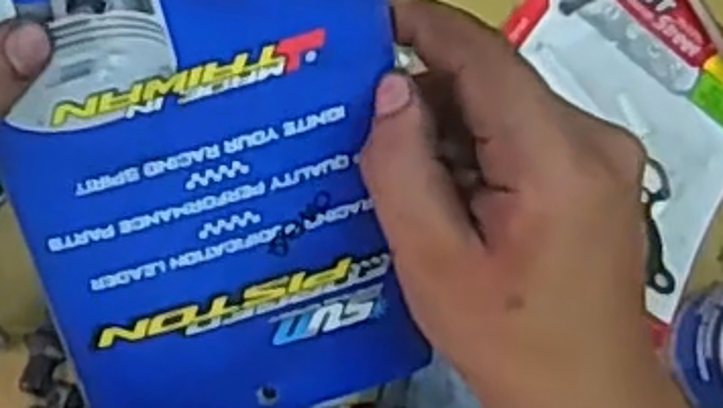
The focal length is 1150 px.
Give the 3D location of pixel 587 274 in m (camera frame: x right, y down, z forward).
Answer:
(0.065, 0.020, 0.344)

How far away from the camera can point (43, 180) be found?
34.1 cm

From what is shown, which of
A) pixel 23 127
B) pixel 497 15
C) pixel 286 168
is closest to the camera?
pixel 23 127

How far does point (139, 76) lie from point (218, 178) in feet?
0.148

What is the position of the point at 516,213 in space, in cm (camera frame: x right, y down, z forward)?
(4.4, 0.3, 33.7)

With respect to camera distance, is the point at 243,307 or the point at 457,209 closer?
the point at 457,209

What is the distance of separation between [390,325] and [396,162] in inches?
3.39

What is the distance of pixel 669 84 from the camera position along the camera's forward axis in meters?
0.850

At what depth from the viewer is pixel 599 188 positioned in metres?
0.334

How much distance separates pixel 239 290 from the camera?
1.268 feet

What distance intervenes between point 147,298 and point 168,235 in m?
0.025

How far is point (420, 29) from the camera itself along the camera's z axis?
0.351 m

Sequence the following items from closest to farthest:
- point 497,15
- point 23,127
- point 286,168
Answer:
1. point 23,127
2. point 286,168
3. point 497,15

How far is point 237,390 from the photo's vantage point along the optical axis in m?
0.411

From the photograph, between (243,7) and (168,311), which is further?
(168,311)

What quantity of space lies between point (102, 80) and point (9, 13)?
0.110 ft

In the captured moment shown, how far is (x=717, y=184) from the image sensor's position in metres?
0.825

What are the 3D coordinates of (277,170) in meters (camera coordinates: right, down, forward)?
(-0.027, -0.011, 0.365)

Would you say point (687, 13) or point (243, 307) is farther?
point (687, 13)

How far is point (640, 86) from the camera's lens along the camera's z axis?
0.839 meters

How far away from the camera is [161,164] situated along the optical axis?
1.153 feet

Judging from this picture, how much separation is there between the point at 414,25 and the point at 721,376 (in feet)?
1.673
